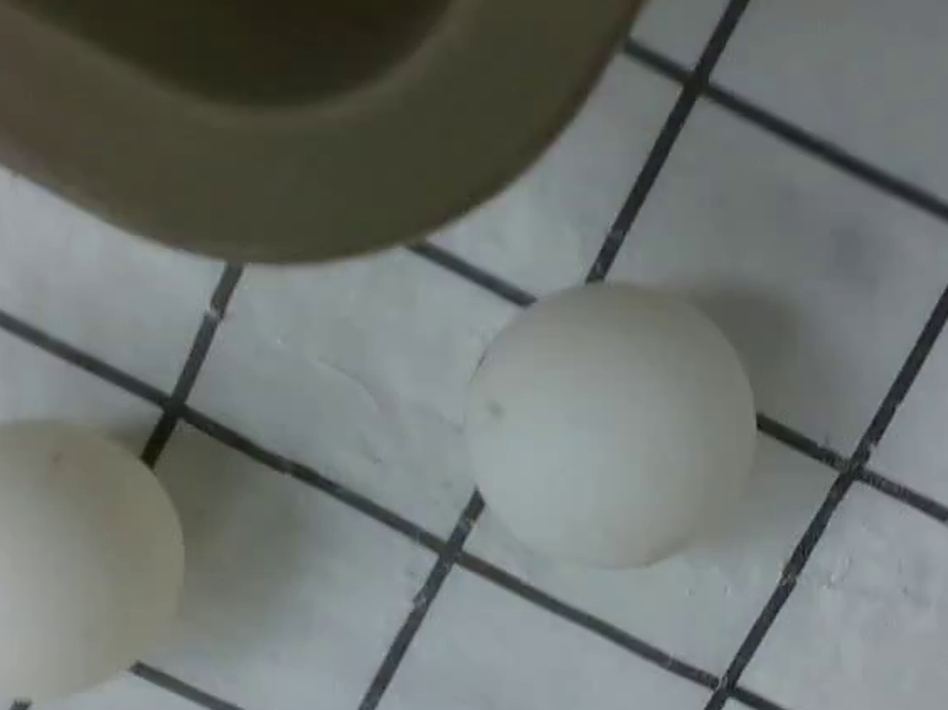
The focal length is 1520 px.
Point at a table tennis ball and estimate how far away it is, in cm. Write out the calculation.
Position in the image: (31, 549)
Edges: (31, 421), (31, 697)
Size in the image = 697 - 421 = 276 px
True size ≈ 3.8 cm
Distance = focal length · true size / size in the image = 1520 · 3.8 / 276 = 20.9 cm
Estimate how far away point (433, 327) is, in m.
0.230
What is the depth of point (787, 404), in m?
0.230
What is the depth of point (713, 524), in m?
0.213
